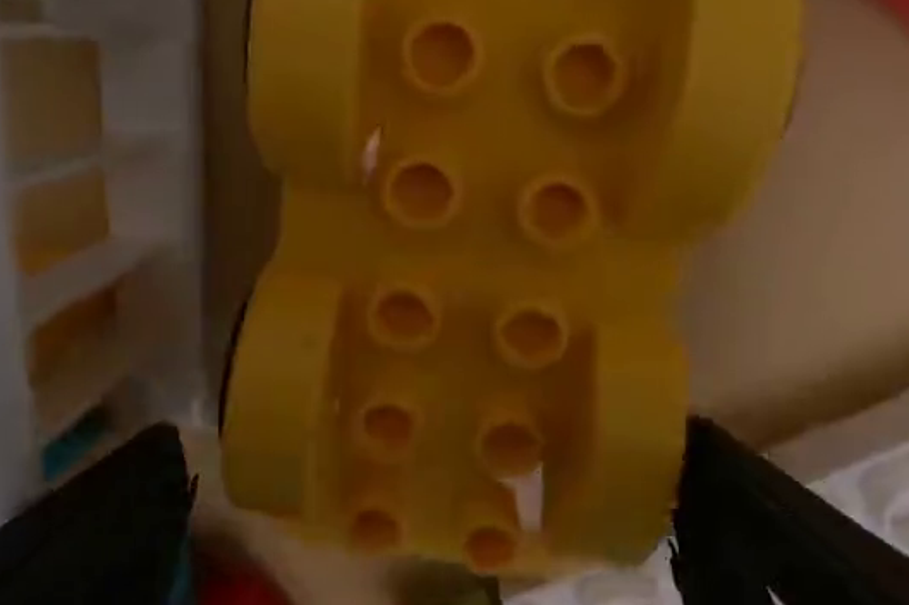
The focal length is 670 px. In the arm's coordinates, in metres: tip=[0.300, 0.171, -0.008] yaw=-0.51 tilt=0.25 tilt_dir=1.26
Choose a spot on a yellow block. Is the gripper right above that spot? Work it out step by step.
Yellow block: pixel (526, 50)
Spot straight below the gripper: (428, 456)
Error right in the picture ≈ 0.011 m
Error up in the picture ≈ 0.056 m
Picture right, in the arm's axes = (cos(yaw), sin(yaw)) = (cos(-0.51), sin(-0.51)) = (0.873, -0.488)
Picture up, in the arm's axes = (-sin(yaw), cos(yaw)) = (0.488, 0.873)
Move = error right · picture right + error up · picture up = 0.011 · (0.873, -0.488) + 0.056 · (0.488, 0.873) = (0.037, 0.044) m
Goal = tip + move = (0.300, 0.171) + (0.037, 0.044) = (0.337, 0.215) m
Distance to move = √(0.037² + 0.044²) = 0.057 m
Lined up (within 0.02 m)? 0.057 ≥ 0.02, so no
